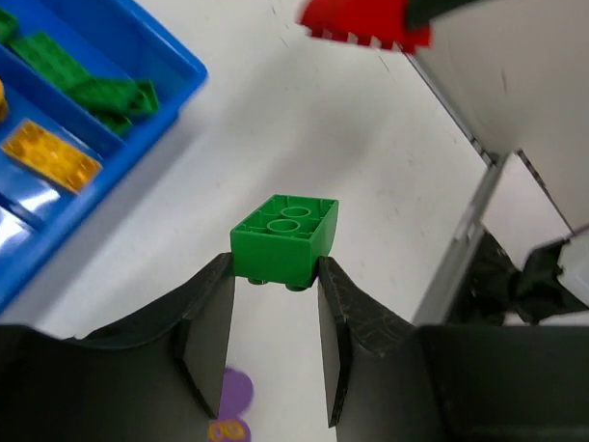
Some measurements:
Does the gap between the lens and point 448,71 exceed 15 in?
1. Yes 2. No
1
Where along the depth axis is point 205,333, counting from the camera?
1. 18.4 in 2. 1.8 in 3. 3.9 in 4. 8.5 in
3
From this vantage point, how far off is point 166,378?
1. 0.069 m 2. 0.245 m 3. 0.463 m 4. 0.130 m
1
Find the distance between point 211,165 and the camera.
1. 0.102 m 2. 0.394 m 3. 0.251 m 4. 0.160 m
2
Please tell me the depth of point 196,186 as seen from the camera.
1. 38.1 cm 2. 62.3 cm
1
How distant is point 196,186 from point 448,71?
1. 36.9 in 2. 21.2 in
2
